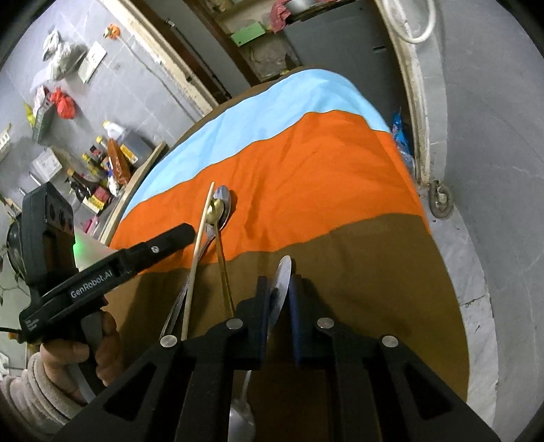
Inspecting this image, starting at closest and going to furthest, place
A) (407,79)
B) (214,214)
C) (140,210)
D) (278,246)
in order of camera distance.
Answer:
(278,246), (214,214), (140,210), (407,79)

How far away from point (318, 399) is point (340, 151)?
18.4 centimetres

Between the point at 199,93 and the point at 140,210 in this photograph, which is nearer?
the point at 140,210

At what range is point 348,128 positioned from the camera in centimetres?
19.2

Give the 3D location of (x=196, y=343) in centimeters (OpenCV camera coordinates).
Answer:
(-2.9, 4.6, 6.8)

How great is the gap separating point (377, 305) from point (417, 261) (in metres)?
0.035

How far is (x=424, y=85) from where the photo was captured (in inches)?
18.79

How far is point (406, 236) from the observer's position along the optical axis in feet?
0.359

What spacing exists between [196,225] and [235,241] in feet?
0.230

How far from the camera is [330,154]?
0.179 m

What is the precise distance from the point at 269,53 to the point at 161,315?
1989 millimetres

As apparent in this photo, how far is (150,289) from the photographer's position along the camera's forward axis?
0.650 ft

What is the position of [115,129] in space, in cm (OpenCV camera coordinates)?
(-59.1, -35.1, 59.3)

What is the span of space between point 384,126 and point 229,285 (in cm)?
26.1

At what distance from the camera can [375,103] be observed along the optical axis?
90.5 centimetres

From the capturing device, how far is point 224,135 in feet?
1.016

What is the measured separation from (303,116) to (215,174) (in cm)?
13.0

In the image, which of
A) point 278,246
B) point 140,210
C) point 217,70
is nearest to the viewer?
point 278,246

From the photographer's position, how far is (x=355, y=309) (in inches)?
3.87

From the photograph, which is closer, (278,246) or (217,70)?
(278,246)

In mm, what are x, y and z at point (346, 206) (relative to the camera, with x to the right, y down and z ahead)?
(52, -10, 142)

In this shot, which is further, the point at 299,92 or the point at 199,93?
the point at 199,93

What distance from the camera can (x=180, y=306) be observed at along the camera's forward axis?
0.512ft
